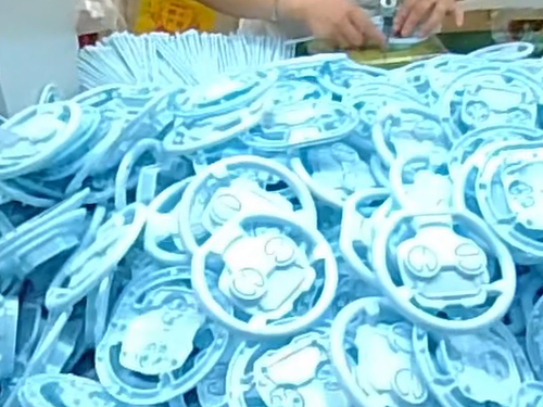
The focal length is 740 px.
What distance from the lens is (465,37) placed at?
47.98 inches

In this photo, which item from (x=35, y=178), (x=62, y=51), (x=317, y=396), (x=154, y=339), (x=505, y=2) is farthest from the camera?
(x=505, y=2)

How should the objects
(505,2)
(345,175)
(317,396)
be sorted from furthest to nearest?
(505,2), (345,175), (317,396)

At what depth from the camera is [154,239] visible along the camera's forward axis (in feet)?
1.983

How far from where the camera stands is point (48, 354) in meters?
0.554

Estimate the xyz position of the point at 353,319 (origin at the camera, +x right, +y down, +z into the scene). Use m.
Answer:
(0.058, 0.081, 0.519)

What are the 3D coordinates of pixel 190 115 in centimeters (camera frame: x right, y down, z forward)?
(-7.6, -8.3, 70.2)

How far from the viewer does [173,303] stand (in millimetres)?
557

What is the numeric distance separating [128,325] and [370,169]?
0.239m

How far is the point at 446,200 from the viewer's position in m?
0.580

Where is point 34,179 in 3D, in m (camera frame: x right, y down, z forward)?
(-0.226, -0.023, 0.723)

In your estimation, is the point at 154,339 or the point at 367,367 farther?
the point at 154,339

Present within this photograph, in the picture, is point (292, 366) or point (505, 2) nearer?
point (292, 366)

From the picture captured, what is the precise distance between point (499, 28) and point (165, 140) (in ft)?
2.437

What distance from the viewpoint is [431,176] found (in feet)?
1.994

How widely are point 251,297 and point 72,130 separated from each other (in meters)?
0.291

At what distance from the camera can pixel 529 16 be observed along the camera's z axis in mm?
1182

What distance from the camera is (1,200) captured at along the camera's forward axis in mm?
694

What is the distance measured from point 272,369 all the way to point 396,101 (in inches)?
12.56

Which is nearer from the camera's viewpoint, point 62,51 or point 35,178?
point 35,178

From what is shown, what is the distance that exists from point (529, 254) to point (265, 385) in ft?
0.709

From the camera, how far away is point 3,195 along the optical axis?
696mm

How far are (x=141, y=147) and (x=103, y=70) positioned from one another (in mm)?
459
